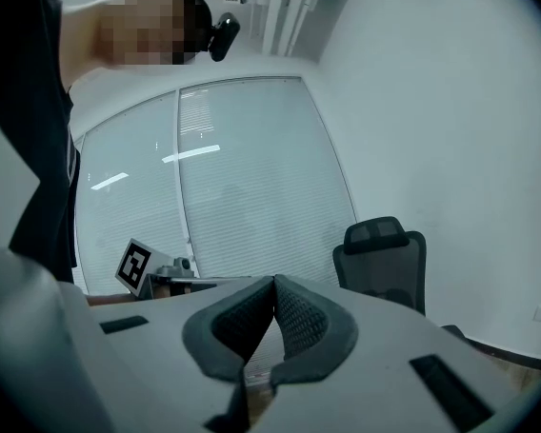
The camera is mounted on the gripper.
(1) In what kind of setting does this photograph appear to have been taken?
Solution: It appears to have been taken in an indoor, office-like room with plain pale walls.
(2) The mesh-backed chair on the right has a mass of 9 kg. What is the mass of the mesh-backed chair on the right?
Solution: The mesh-backed chair on the right has a mass of 9 kg.
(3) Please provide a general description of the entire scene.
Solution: The view is from a gripper with dark, textured fingers in the foreground, looking into a pale room with large glazed panels. A person whose face is pixelated stands at the left, near a device bearing a black-and-white square marker. A dark mesh-backed chair stands at the right.
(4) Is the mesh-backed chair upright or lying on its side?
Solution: It is upright.
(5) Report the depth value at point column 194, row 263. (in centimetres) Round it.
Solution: 79 centimetres
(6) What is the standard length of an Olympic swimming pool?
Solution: An Olympic swimming pool is 50 metres long.
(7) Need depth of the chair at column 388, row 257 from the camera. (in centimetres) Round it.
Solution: 63 centimetres
